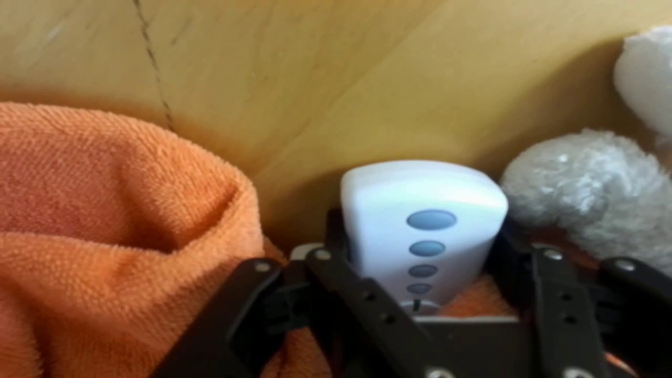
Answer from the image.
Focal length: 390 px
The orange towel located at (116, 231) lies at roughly 15 centimeters from the camera.
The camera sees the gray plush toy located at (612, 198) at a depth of 12 centimeters.
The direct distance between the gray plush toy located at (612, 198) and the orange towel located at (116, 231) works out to 18 centimeters.
